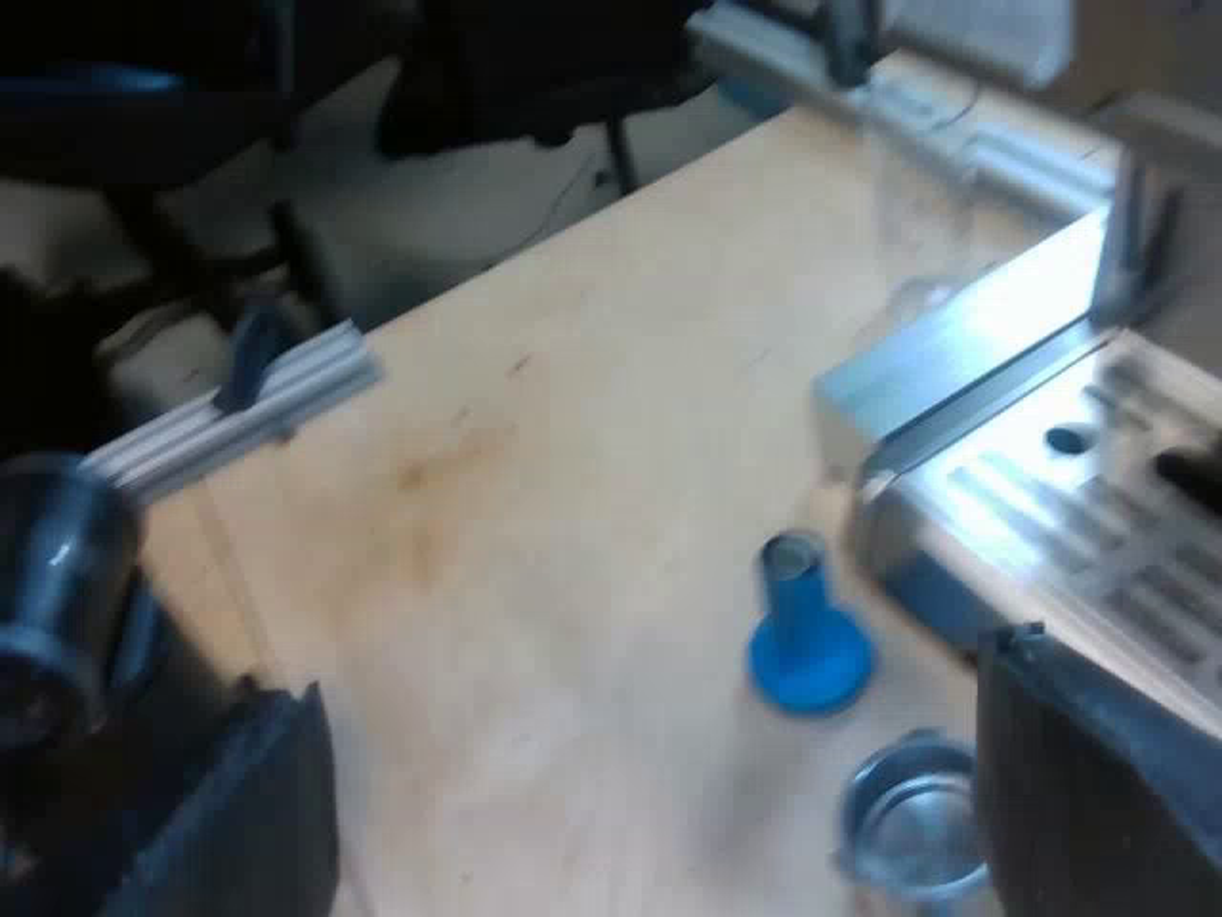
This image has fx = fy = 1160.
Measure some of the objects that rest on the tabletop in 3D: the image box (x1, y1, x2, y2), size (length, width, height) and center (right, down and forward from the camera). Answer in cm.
blue coffee tamper: [748, 531, 874, 714], [4.6, 3.6, 7.2], [7.4, 6.7, 44.1] cm

